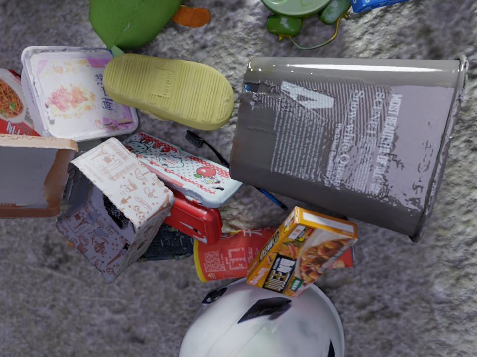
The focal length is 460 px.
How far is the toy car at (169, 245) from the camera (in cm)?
71.4
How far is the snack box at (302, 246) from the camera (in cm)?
56.0
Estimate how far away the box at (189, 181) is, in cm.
66.7
